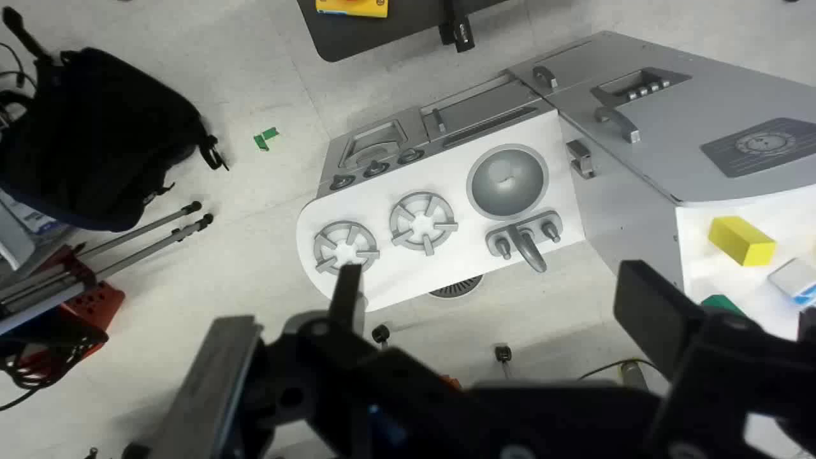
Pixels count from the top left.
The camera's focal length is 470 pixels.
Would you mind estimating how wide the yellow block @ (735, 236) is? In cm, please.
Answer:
4.2
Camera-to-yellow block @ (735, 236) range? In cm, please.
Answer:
53.0
